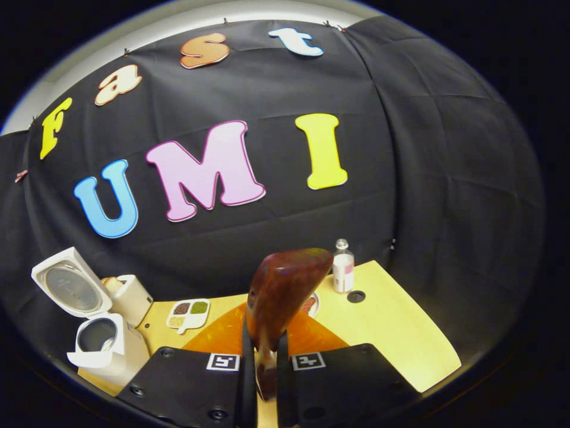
* **which nearer pixel (314,233) vs pixel (197,245):** Pixel (197,245)
* **distance from pixel (390,174) to pixel (159,274):** 1100 mm
* **pixel (357,111) depth (from camera):** 637 mm
